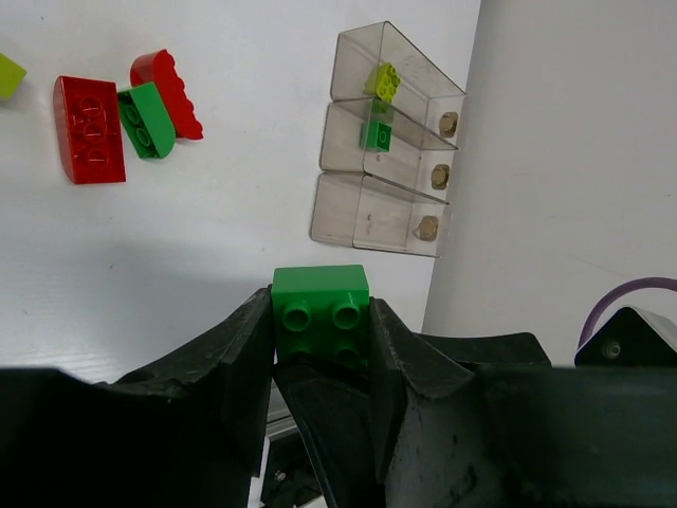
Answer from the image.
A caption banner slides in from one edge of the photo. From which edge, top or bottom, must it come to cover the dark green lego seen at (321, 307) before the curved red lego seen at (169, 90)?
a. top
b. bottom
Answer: b.
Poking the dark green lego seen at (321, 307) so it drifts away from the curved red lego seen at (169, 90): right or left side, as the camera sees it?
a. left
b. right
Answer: a.
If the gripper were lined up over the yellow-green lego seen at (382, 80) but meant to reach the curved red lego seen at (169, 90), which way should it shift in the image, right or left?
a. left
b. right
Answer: a.
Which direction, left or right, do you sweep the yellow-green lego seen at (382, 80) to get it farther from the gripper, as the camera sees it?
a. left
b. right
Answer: b.
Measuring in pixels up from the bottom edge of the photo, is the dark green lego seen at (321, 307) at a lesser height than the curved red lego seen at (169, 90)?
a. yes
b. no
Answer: a.
